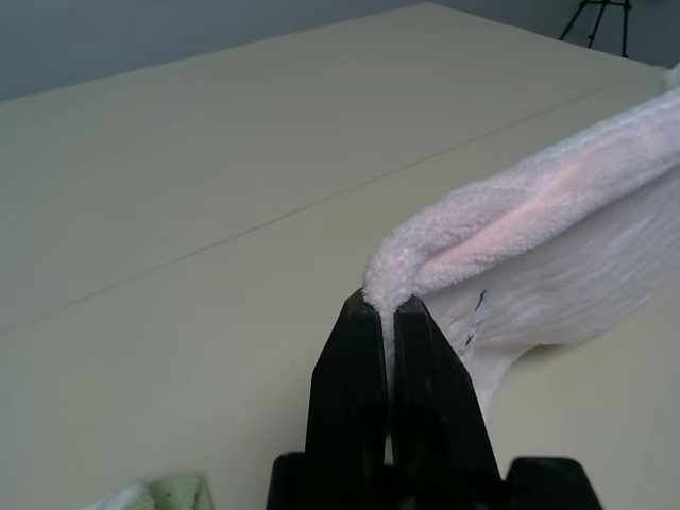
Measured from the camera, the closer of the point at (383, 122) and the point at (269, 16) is the point at (383, 122).
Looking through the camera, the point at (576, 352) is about 323 millimetres away.
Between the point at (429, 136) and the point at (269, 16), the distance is 554 millimetres.
